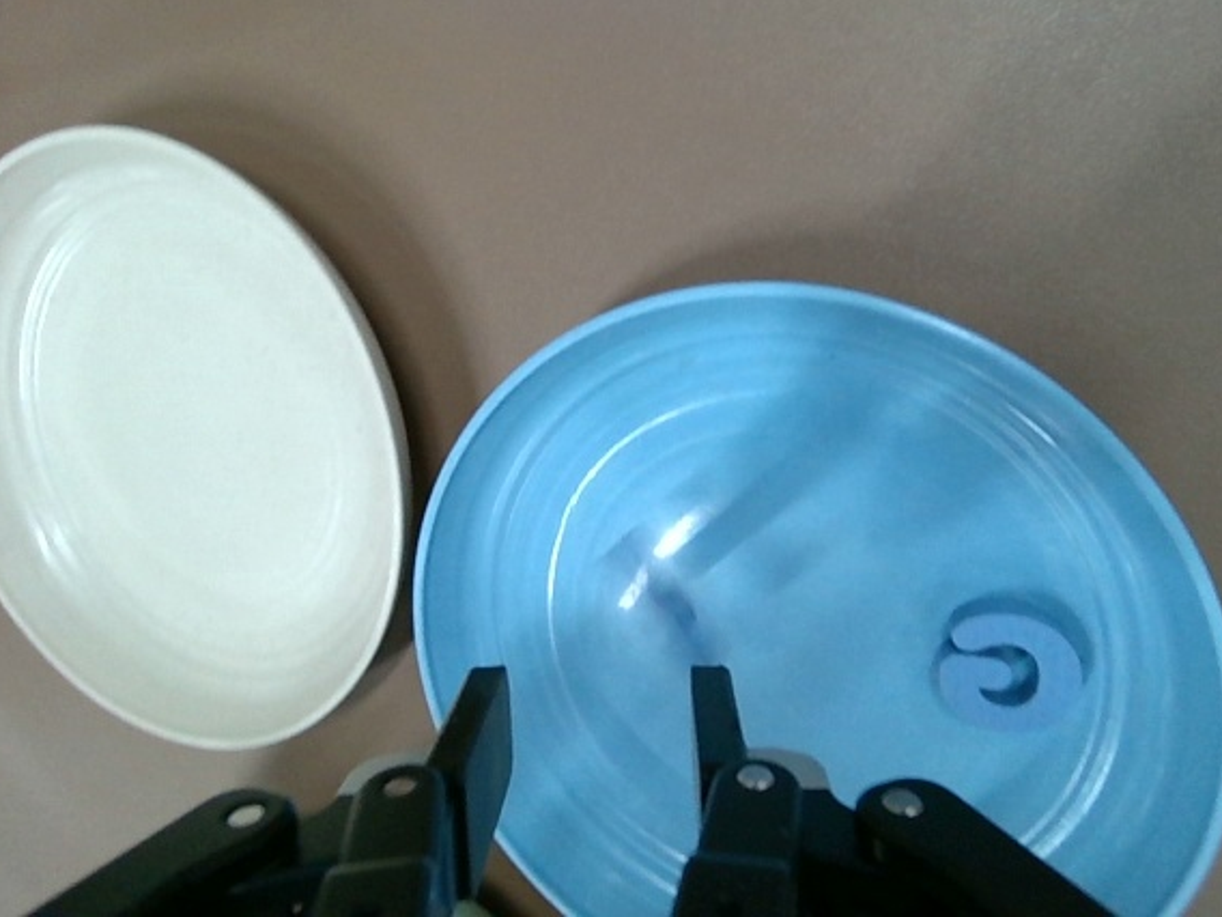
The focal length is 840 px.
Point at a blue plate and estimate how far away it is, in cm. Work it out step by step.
Pixel: (861, 403)
Edge pixels: (414, 599), (1218, 599)
Span in the image = 1218 - 414 = 804 px
Physical span ≈ 19.7 cm
Depth = focal length · physical span / span in the image = 840 · 19.7 / 804 = 20.6 cm
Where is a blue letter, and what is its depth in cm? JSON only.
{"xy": [1010, 668], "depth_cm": 19.7}
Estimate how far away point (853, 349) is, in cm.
19.4
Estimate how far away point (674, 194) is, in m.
0.216
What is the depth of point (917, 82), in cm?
19.1
